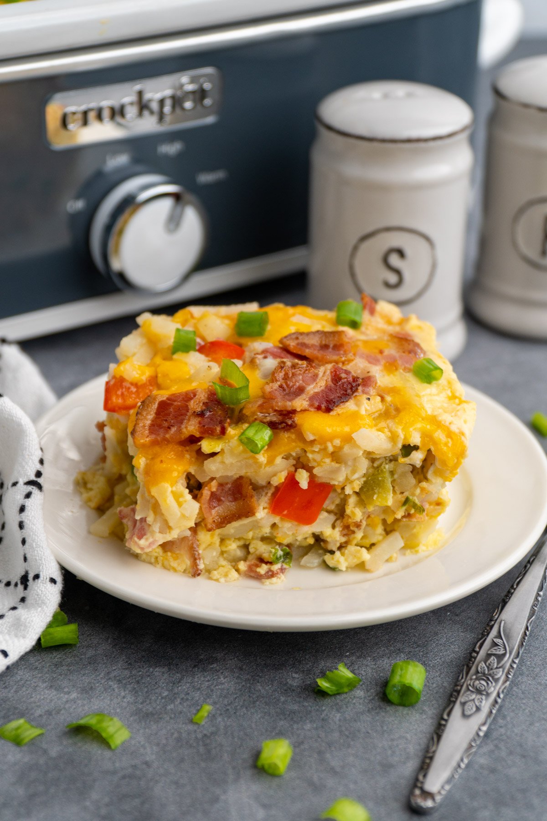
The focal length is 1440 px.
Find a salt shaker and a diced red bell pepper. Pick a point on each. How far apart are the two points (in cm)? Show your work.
Salt shaker: at (393, 201), depth ≈ 52.3 cm
Diced red bell pepper: at (300, 500), depth ≈ 40.9 cm
Gap across the image ≈ 10.7 cm
Depth gap = 52.3 − 40.9 = 11.4 cm
Total distance = √(gap across the image² + depth gap²) = √(10.7² + 11.4²) = 15.6 cm
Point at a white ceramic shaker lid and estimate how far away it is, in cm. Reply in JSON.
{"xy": [394, 111], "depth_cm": 51.2}
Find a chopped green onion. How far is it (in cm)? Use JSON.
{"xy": [105, 727], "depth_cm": 37.3}
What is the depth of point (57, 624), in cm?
40.6
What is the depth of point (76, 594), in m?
0.420
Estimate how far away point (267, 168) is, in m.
0.549
